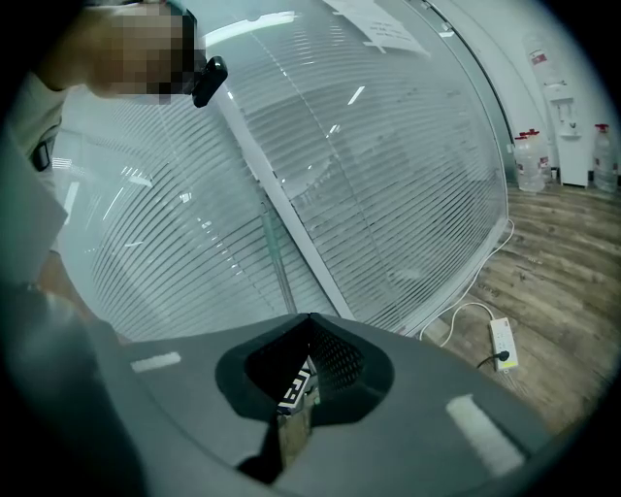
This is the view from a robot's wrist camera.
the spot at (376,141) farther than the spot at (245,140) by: 68 millimetres
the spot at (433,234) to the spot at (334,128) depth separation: 125 millimetres
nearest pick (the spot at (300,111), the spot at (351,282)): The spot at (300,111)
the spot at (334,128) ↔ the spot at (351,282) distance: 420 millimetres
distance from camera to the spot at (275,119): 280 millimetres
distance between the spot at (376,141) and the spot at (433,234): 370 millimetres
